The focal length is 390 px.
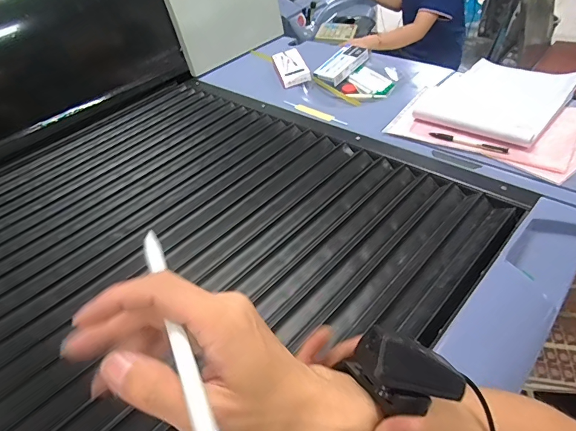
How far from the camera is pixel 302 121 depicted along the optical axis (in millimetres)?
841

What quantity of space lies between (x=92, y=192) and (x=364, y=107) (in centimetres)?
60.0

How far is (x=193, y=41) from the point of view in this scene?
1063 mm

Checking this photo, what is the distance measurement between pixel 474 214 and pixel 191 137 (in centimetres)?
61.3

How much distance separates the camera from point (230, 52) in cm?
114.5

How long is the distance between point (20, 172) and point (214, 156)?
47.0 cm

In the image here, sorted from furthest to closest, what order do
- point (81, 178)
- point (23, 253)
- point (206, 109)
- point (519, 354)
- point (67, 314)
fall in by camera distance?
1. point (206, 109)
2. point (81, 178)
3. point (23, 253)
4. point (67, 314)
5. point (519, 354)

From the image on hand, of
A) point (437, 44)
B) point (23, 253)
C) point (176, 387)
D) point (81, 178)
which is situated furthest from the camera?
point (437, 44)

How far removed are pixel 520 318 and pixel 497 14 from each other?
97.87 inches

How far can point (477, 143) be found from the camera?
663 mm

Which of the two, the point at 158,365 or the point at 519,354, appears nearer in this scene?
the point at 158,365

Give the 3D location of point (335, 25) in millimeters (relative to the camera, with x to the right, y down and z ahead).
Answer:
(201, -797, 1609)

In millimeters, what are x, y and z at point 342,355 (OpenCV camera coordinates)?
(41, 105, 289)

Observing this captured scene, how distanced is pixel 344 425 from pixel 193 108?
2.948 ft

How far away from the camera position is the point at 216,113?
0.943 meters

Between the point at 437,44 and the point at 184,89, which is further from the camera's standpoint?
the point at 437,44

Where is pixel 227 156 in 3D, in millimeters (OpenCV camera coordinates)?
(-124, -123, 797)

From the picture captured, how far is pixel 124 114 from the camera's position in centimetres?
104.1

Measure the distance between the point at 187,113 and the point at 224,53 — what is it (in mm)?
278

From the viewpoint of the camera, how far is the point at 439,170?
2.141 ft

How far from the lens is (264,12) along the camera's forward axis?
1174 millimetres

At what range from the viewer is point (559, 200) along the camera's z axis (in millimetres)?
556

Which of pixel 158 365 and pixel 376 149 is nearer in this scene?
pixel 158 365
